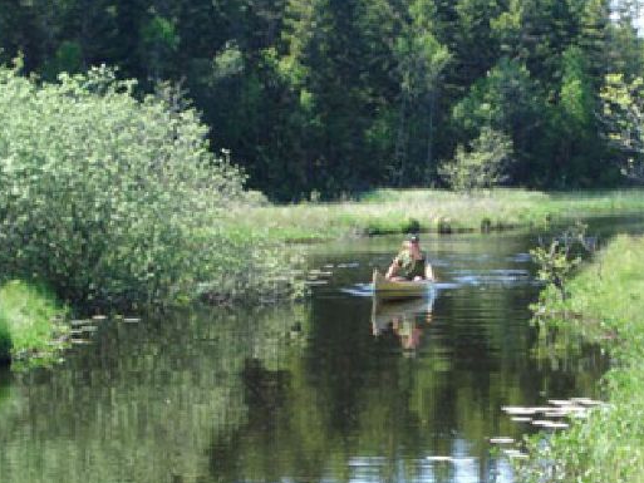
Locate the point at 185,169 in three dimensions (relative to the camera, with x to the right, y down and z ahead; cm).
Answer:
(-336, -176, 3456)

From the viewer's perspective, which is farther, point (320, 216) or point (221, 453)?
point (320, 216)

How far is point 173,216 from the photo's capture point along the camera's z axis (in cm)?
3322

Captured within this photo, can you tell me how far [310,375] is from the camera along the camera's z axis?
80.4 feet

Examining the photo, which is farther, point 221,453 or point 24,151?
point 24,151

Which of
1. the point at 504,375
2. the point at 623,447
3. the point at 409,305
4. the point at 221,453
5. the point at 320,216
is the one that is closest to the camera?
the point at 623,447

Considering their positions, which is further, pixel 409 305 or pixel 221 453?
pixel 409 305

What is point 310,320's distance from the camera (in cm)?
3267

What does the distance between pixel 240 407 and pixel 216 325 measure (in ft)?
33.9

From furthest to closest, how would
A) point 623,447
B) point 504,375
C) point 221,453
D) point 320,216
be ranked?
point 320,216, point 504,375, point 221,453, point 623,447

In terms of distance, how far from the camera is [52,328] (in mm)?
28122

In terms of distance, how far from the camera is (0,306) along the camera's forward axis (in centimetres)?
2610

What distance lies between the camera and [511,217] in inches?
2797

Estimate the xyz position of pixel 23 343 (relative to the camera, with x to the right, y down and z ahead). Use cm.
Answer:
(-550, 187, 2597)

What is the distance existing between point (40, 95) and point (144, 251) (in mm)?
4412

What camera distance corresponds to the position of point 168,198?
32.5 meters

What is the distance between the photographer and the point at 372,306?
35919 millimetres

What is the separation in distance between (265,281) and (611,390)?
637 inches

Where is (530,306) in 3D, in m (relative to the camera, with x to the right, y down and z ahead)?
(4.74, 1.48, 31.80)

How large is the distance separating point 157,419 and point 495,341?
31.0 ft

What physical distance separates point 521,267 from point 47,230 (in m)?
19.3

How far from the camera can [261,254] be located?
3592 cm

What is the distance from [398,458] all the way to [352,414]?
293 centimetres
